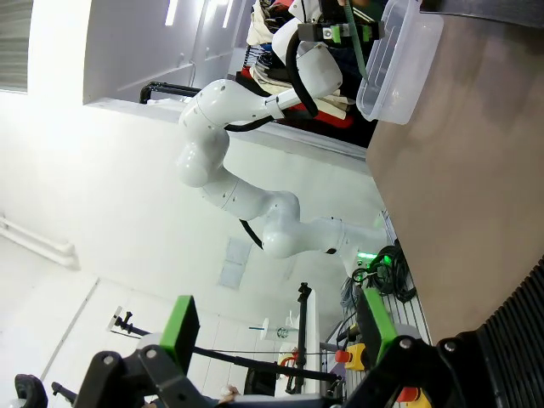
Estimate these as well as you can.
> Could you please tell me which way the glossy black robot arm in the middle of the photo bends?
The arm is actually white, not black.
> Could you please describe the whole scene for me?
The view is turned on its side and shows a white jointed robot arm mounted beside a brown work surface, with a clear plastic container near the arm's far end. Black gripper parts with green pads reach in from the bottom edge of the photo. Behind them are a pale wall, dark cables, and a pile of fabric-like items near the top.
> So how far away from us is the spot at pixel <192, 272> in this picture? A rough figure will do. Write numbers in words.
Nine feet
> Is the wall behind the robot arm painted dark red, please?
No, the wall is white.
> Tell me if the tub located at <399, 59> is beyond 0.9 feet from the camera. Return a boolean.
True
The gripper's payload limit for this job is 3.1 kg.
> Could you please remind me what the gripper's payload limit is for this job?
The gripper's payload limit for this job is 3.1 kg.
